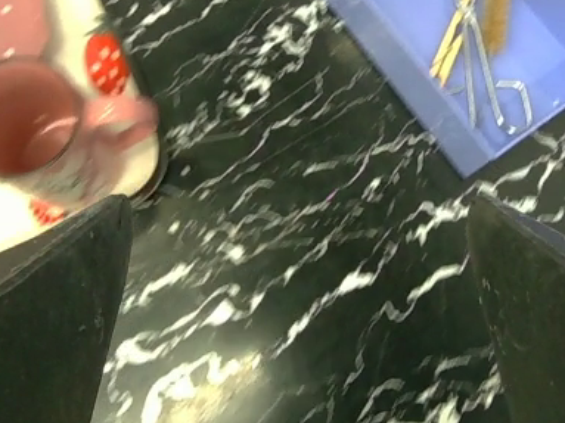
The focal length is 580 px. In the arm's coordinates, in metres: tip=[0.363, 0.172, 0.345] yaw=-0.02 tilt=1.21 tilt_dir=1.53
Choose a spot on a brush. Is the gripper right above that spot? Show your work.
Brush: pixel (499, 8)
Going straight down, the gripper lands at: (280, 295)
Offset right in the picture ≈ 0.199 m
Offset up in the picture ≈ 0.256 m
Picture right, in the arm's axes = (cos(yaw), sin(yaw)) = (cos(-0.02), sin(-0.02)) = (1.000, -0.020)
Picture up, in the arm's axes = (-sin(yaw), cos(yaw)) = (0.020, 1.000)
Move = offset right × picture right + offset up × picture up = 0.199 × (1.000, -0.020) + 0.256 × (0.020, 1.000) = (0.204, 0.252) m
New position = tip + move = (0.363, 0.172) + (0.204, 0.252) = (0.567, 0.424) m
Distance to move = √(0.204² + 0.252²) = 0.324 m
Lined up (within 0.02 m)? 0.324 ≥ 0.02, so no
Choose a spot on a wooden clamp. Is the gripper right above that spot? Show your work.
Wooden clamp: pixel (455, 42)
Going straight down, the gripper lands at: (280, 295)
Offset right in the picture ≈ 0.156 m
Offset up in the picture ≈ 0.223 m
Picture right, in the arm's axes = (cos(yaw), sin(yaw)) = (cos(-0.02), sin(-0.02)) = (1.000, -0.020)
Picture up, in the arm's axes = (-sin(yaw), cos(yaw)) = (0.020, 1.000)
Move = offset right × picture right + offset up × picture up = 0.156 × (1.000, -0.020) + 0.223 × (0.020, 1.000) = (0.160, 0.220) m
New position = tip + move = (0.363, 0.172) + (0.160, 0.220) = (0.523, 0.392) m
Distance to move = √(0.160² + 0.220²) = 0.272 m
Lined up (within 0.02 m)? 0.272 ≥ 0.02, so no
